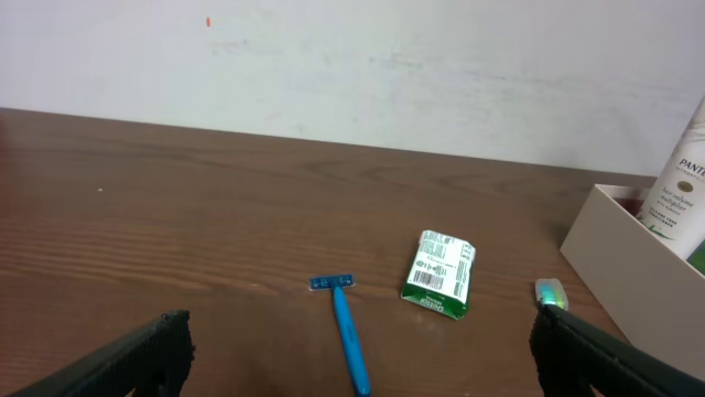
Question: Left or right of the claw is the white bottle? Tell me briefly.
Answer: Right.

Question: how far is the white bottle in front of gripper along the direction its pointing
Use cm. Tell me briefly.
Answer: 19.8 centimetres ahead.

